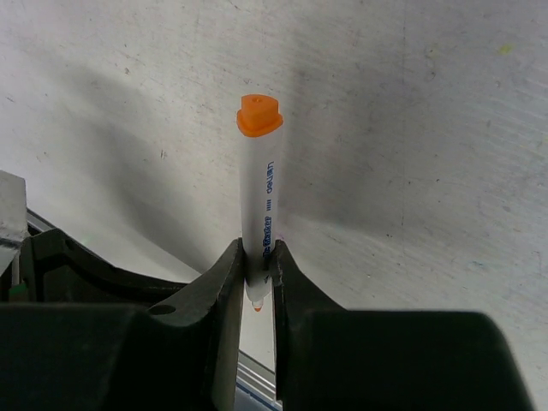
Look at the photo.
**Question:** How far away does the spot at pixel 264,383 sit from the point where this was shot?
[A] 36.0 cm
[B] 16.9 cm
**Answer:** A

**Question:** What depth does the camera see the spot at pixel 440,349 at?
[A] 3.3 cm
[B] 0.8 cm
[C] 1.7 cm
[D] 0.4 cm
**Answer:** A

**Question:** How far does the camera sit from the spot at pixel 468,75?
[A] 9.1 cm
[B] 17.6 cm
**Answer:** A

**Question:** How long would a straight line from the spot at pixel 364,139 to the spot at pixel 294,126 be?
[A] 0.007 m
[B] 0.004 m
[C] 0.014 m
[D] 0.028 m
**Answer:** D

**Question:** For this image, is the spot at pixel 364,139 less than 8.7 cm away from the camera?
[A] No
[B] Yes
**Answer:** A

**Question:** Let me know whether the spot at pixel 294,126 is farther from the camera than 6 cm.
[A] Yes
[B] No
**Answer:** A

